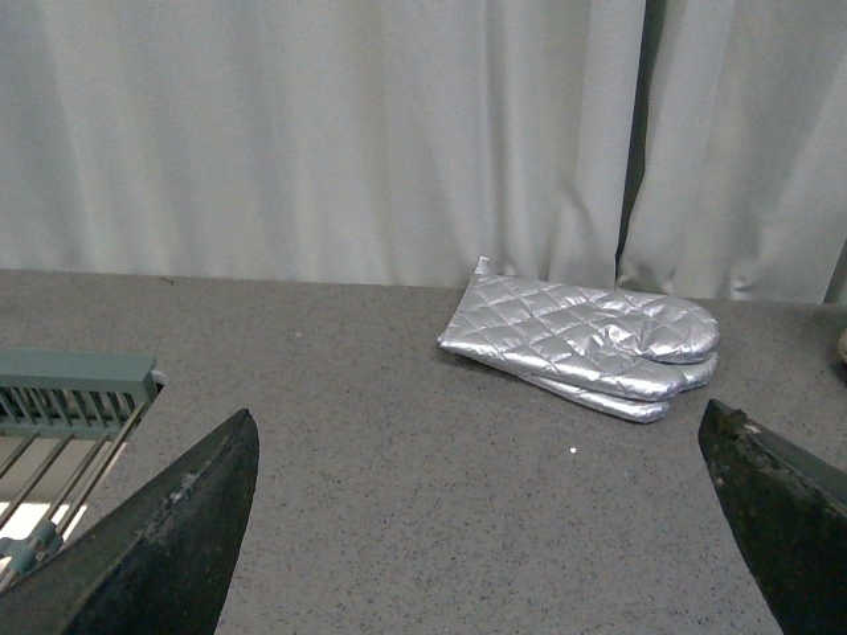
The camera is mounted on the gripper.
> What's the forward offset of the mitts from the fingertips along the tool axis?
35.5 centimeters
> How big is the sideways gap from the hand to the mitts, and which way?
right 15.2 centimeters
